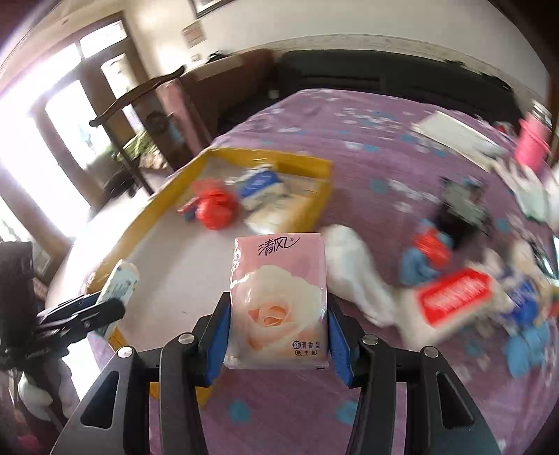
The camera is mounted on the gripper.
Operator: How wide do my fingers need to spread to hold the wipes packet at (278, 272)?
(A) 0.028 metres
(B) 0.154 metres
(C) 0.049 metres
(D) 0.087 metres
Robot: (C)
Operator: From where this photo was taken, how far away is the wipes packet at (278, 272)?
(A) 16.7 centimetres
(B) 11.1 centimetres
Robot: (B)
